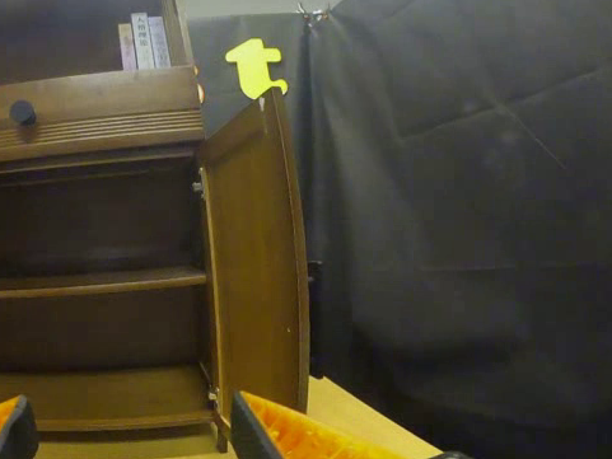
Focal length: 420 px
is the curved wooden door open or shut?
wide open
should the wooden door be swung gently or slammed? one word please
gently
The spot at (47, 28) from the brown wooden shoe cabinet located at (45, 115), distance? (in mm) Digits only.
580
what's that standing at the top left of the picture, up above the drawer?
it's a few slim books standing upright.
